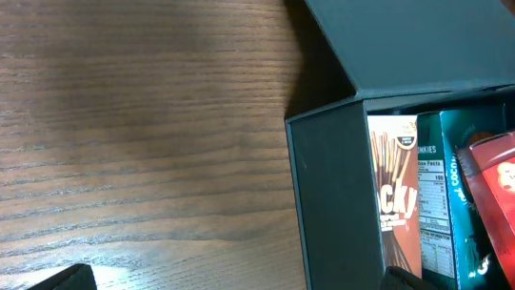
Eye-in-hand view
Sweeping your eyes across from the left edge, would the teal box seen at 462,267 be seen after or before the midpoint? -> after
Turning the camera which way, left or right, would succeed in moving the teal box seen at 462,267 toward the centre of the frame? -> right
